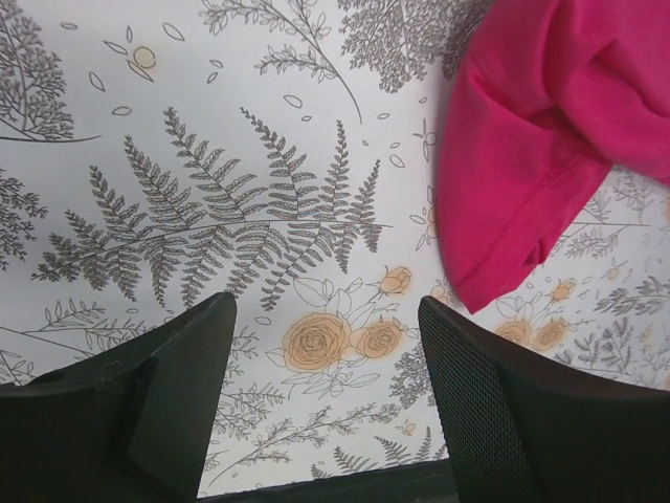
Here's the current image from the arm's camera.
What distance is there between the shirt at <523, 178> and the point at <392, 465> (cm)?
Approximately 22.4 cm
What distance is there between the point at <572, 213> and the point at <650, 452> (cm)?
Approximately 21.7 cm
What distance is there between the point at <446, 473> and the point at <374, 375> (cm)?
Approximately 14.5 cm
What distance is there between the point at <42, 323> and the point at <380, 119> (cm)?
Approximately 17.5 cm
Give the depth of the point at <374, 375> relative to the camera. I need it in cm.
Approximately 25.8 cm
